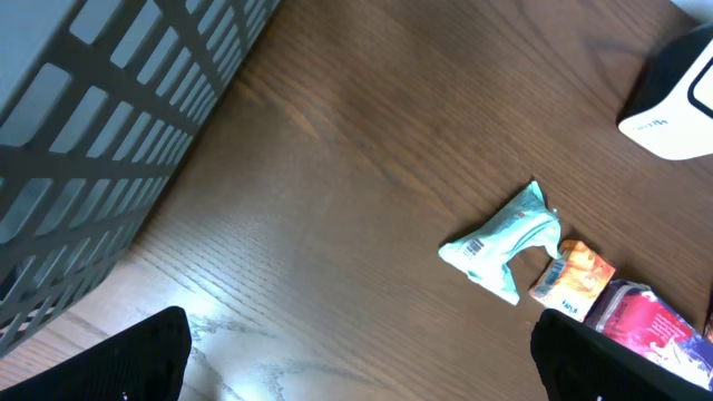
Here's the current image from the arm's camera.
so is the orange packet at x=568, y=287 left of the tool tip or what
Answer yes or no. no
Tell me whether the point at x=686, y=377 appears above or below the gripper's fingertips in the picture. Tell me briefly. The point at x=686, y=377 appears below the gripper's fingertips in the picture.
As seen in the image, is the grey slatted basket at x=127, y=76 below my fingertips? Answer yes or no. No.
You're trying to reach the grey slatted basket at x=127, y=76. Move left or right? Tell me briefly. Left, I think.
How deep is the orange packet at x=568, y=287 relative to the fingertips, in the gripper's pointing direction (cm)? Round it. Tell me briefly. About 22 cm, forward only.
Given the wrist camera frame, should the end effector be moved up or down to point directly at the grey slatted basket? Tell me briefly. Up, in its own frame.
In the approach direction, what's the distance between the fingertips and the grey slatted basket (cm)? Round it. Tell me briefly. 8 cm or so.
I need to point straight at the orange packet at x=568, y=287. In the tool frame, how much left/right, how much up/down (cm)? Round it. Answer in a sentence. The gripper should go 21 cm to the right and 17 cm down.
